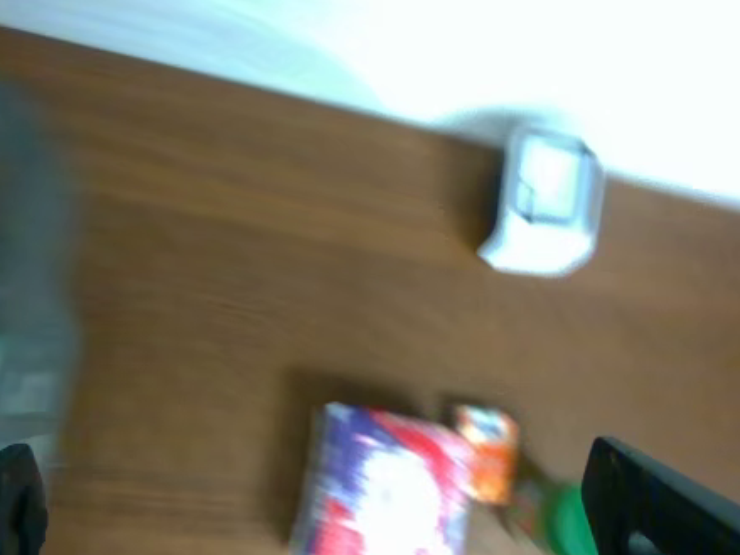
Query: Could you estimate how far the green cap seen at (568, 528) is from the fingertips of the gripper? In inches, please. Format: JSON
Result: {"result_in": 16.5}
